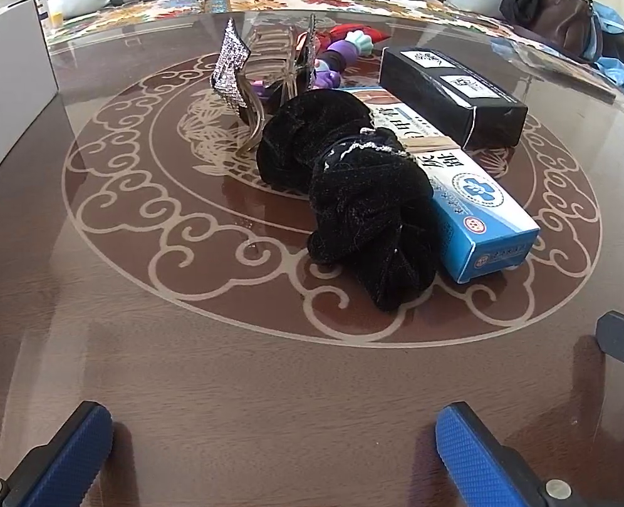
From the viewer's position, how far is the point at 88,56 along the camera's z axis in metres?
0.346

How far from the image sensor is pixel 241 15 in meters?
0.440

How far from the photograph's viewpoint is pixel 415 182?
0.416ft

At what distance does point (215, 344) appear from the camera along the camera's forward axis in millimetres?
125

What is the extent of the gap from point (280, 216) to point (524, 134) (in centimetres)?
21.8

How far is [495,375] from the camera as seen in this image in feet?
0.409

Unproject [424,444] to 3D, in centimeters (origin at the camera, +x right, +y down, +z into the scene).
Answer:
(3.7, 5.8, 10.7)

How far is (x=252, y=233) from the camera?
0.161m

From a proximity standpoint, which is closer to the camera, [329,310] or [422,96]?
[329,310]

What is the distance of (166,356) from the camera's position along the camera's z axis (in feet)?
0.394

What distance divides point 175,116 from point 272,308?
164mm

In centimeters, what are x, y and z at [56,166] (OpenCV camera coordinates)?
(-15.2, -5.8, 19.3)

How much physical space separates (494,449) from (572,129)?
34.1 centimetres

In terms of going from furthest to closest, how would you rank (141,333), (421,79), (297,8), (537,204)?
(297,8)
(421,79)
(537,204)
(141,333)

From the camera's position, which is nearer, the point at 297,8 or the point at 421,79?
the point at 421,79

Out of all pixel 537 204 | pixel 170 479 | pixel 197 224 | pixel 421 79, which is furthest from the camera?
pixel 421 79

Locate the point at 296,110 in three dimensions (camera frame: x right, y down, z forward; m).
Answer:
(-0.005, -0.061, 0.155)

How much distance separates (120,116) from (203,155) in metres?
0.090

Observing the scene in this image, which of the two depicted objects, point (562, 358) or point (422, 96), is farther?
point (422, 96)

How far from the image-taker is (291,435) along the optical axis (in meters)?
0.106

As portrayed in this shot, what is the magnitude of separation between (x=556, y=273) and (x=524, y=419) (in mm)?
82

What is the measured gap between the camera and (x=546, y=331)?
0.139 metres

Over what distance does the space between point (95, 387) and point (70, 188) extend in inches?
4.83
